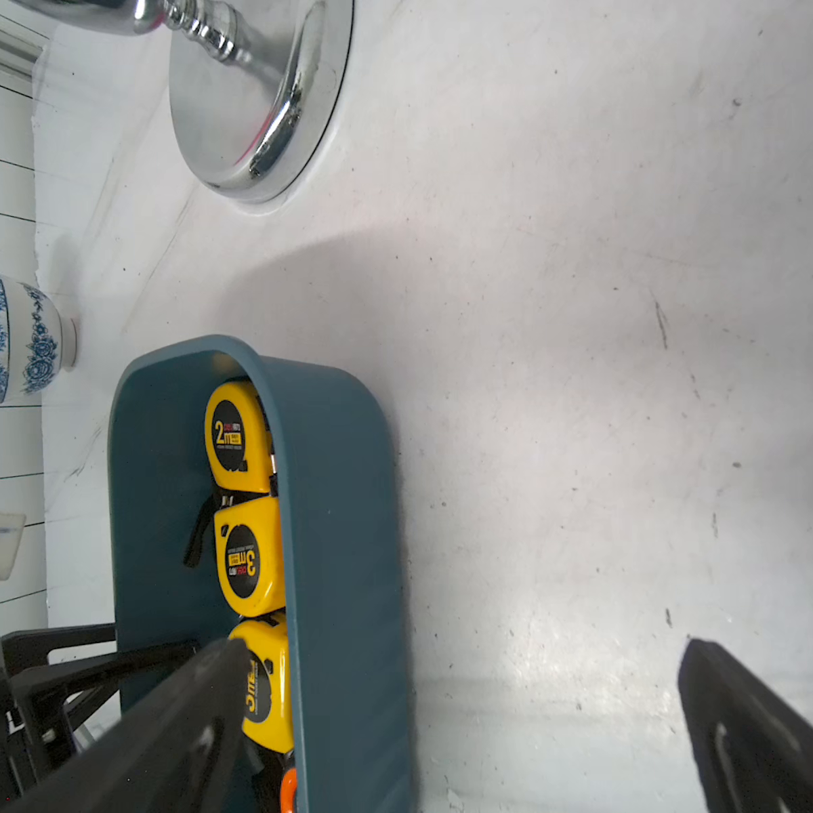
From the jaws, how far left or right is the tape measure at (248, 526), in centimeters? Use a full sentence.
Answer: The off-center distance of the tape measure at (248, 526) from the gripper centerline is 9.9 centimeters left.
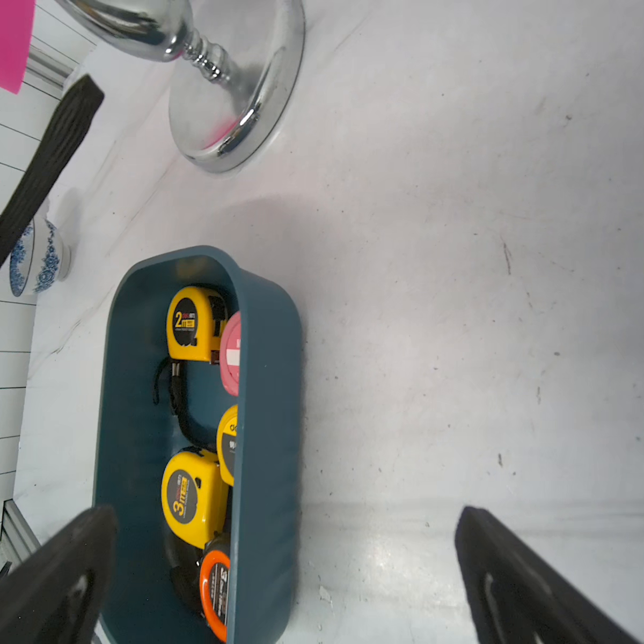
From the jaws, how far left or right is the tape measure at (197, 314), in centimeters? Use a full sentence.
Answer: The off-center distance of the tape measure at (197, 314) from the gripper centerline is 6.9 centimeters left.
